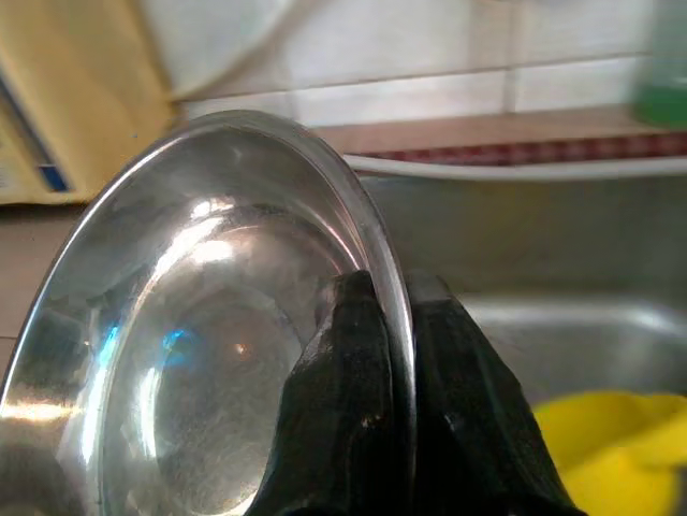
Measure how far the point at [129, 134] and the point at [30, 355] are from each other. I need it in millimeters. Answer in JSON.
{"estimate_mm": 200}
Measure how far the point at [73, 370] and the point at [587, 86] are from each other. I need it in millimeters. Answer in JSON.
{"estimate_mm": 391}
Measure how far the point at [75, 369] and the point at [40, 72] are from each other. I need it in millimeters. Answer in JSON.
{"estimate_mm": 182}
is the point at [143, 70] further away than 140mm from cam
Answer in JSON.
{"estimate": true}
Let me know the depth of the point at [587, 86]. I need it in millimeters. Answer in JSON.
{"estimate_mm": 338}
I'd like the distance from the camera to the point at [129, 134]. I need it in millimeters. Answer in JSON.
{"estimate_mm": 315}
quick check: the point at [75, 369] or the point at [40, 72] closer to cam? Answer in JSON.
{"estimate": "point at [75, 369]"}
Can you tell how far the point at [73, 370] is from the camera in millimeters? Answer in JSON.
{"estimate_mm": 172}
